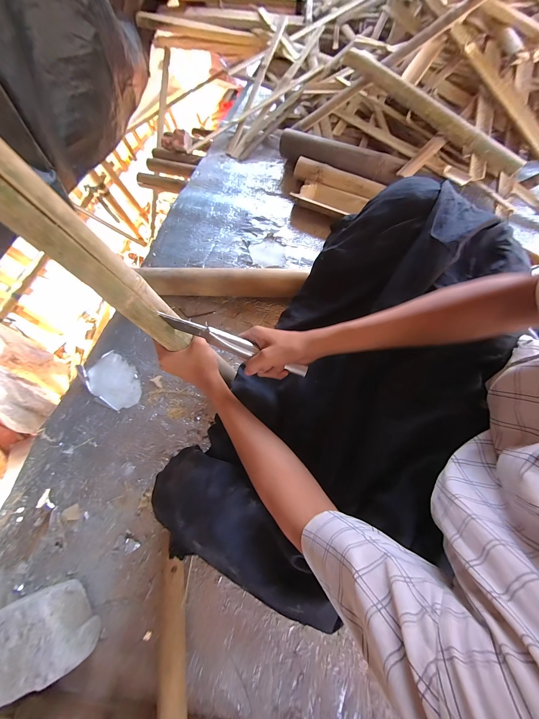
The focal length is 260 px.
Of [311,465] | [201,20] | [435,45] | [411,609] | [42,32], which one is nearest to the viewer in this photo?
[411,609]

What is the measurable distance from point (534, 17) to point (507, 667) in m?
1.16

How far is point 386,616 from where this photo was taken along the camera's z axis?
0.614 ft

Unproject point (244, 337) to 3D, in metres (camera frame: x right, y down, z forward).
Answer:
(-0.042, -0.038, 0.434)

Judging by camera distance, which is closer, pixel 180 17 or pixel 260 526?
pixel 260 526

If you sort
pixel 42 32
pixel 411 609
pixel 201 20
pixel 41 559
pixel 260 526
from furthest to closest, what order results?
pixel 201 20, pixel 42 32, pixel 41 559, pixel 260 526, pixel 411 609

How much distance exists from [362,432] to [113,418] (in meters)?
0.54

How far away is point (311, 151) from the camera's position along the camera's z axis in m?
0.74

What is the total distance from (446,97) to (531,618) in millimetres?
1053

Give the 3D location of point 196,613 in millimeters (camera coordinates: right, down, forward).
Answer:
(-126, 437, 444)

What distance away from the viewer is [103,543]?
0.50 meters

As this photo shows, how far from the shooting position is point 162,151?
0.92 m

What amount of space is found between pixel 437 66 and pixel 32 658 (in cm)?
146.9

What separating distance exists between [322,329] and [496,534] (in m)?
0.29

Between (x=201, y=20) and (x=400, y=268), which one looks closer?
(x=400, y=268)

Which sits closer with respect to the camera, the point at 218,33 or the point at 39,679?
the point at 39,679

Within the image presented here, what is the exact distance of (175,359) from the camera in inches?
18.08

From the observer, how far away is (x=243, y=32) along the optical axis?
1.00m

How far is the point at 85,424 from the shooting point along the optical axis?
23.33 inches

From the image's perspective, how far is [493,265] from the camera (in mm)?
416

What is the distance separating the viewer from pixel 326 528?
0.29 m

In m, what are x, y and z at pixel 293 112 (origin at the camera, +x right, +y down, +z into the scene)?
(0.082, -0.849, 0.886)

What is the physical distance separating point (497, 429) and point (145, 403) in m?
0.63
